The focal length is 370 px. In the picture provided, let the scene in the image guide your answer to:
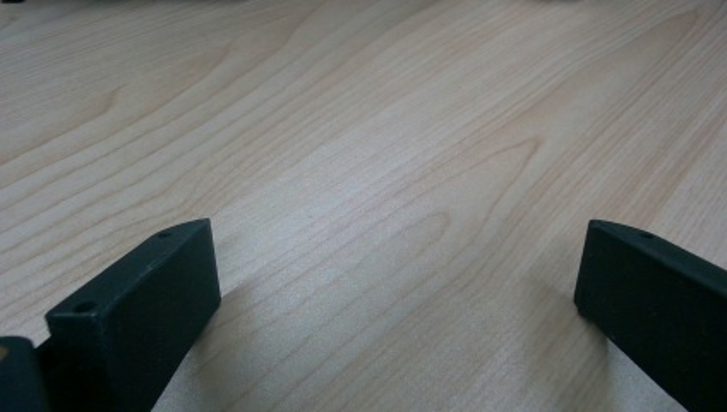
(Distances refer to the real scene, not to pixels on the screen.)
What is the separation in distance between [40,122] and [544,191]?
177 mm

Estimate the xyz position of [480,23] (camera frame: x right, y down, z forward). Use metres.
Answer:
(0.059, -0.089, 0.181)

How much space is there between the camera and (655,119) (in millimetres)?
140

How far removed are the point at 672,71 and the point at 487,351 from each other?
0.157 metres

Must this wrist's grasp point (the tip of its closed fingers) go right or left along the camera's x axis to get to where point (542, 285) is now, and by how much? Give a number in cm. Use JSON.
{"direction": "right", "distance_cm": 3.7}

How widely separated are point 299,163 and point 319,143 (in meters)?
0.012

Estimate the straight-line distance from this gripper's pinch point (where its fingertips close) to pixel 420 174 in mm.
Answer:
21

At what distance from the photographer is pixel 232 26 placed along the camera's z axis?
176mm

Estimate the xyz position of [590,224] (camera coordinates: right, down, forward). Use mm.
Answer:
(50, 4, 81)

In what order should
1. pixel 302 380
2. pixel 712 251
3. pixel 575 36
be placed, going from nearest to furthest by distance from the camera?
pixel 302 380, pixel 712 251, pixel 575 36

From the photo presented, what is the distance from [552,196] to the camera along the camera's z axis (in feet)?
0.381

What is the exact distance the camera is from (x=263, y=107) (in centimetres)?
14.0

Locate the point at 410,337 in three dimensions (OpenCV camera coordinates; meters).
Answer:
(0.012, 0.032, 0.090)

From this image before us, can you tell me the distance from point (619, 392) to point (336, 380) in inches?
2.52

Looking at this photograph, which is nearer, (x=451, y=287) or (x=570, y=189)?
(x=451, y=287)

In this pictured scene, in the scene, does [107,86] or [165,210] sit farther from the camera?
[107,86]

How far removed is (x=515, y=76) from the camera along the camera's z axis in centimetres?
15.5

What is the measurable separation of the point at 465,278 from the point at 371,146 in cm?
5.5

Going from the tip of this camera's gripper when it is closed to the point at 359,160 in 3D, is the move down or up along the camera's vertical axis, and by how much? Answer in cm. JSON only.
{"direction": "up", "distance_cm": 2.2}

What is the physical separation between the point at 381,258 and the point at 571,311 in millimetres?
50

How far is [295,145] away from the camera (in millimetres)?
128

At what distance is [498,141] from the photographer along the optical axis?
0.131 metres

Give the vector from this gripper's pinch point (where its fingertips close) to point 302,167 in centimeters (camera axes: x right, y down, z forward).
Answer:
(-3.0, -1.9, 0.9)

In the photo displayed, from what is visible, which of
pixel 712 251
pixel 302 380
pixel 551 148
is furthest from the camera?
pixel 551 148

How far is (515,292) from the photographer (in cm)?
9.7

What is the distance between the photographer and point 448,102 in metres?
0.144

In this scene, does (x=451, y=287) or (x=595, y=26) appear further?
(x=595, y=26)
